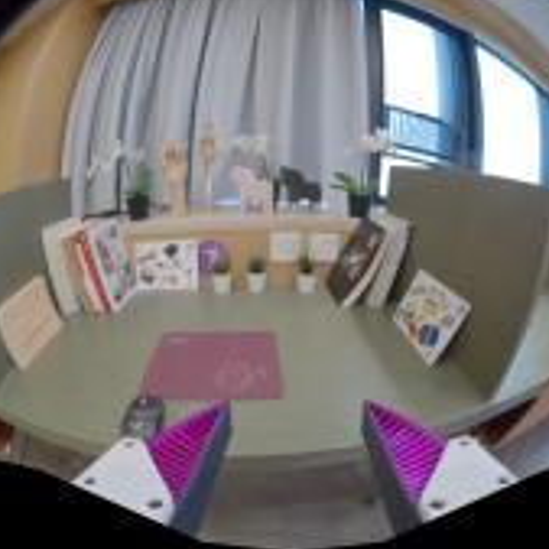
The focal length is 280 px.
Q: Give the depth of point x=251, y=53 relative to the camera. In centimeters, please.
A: 100.3 centimeters
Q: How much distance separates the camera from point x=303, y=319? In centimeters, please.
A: 69.7 centimeters
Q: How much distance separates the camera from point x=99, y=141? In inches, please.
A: 37.4 inches
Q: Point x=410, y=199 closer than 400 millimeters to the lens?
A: no
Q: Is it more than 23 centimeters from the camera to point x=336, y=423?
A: yes
